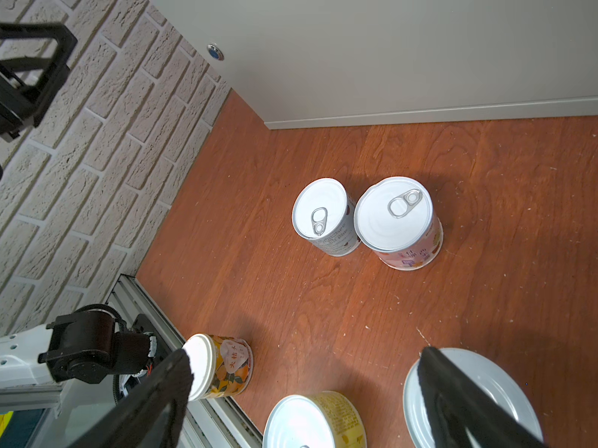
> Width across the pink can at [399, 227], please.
69mm wide.
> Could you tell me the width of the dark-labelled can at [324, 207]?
70mm wide.
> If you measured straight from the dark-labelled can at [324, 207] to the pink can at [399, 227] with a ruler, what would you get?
91mm or so.
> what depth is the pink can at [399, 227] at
234mm from the camera.
